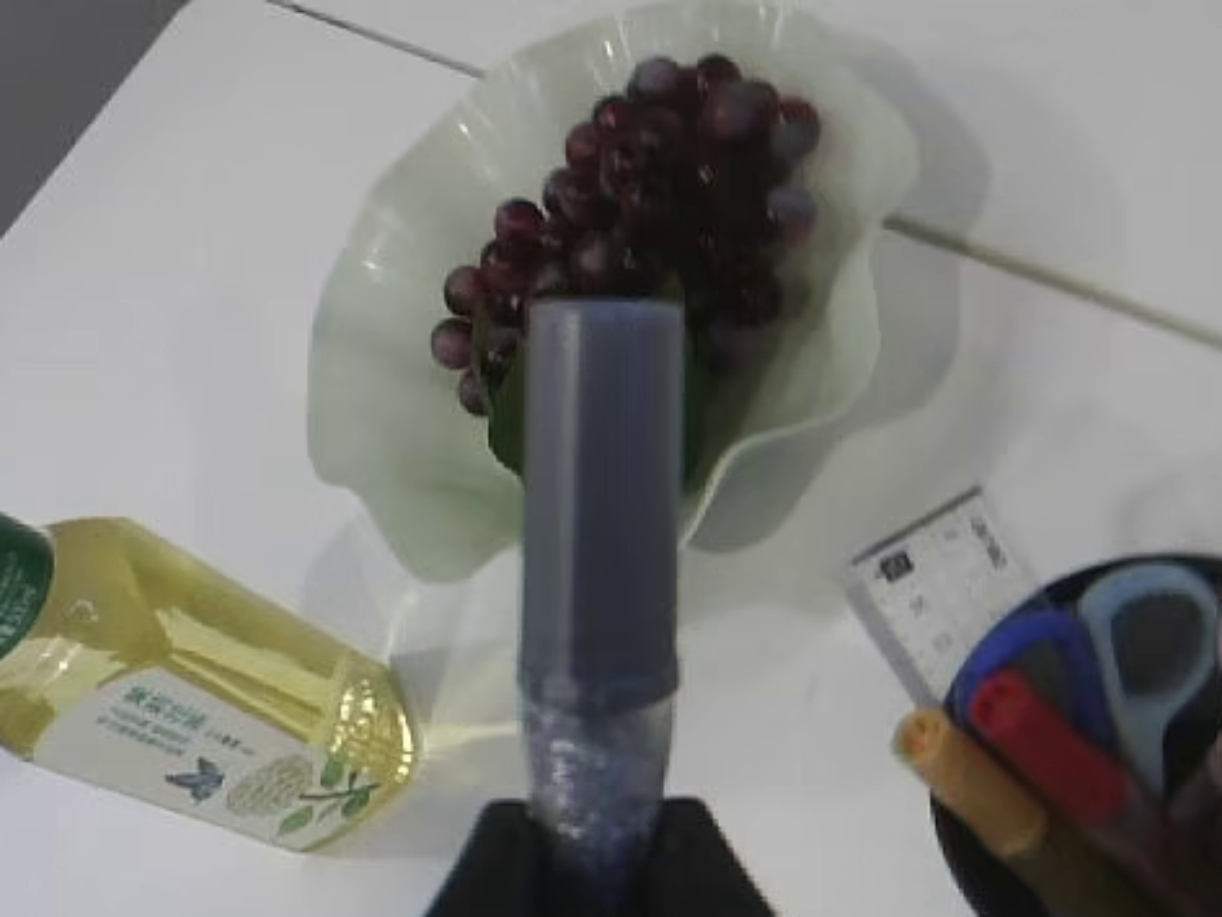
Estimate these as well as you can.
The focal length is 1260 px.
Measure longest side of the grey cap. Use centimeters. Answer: 3.3 centimeters
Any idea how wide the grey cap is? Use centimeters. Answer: 1.2 centimeters
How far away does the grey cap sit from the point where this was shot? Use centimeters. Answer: 9.8 centimeters
